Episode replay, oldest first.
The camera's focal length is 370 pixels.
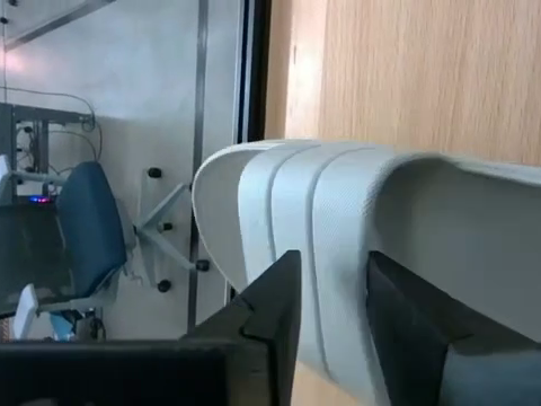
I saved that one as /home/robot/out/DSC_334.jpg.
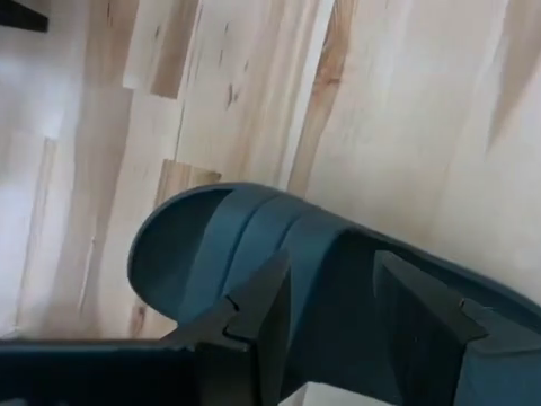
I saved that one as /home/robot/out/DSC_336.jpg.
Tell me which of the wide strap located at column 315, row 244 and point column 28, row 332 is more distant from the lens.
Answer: point column 28, row 332
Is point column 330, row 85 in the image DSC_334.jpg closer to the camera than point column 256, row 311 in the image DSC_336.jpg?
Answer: no
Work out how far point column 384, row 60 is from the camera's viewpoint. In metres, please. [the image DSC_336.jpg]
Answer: 0.21
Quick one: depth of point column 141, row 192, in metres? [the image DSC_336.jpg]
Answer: 0.26
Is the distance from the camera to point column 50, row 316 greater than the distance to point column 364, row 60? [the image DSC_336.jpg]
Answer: yes
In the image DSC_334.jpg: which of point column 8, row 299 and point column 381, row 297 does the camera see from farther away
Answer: point column 8, row 299
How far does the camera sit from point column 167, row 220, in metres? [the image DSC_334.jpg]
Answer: 2.05
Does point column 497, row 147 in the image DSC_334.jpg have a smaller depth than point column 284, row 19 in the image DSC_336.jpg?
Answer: yes
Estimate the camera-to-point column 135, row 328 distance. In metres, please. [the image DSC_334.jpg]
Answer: 2.50
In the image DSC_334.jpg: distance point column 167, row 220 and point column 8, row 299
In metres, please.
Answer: 0.81
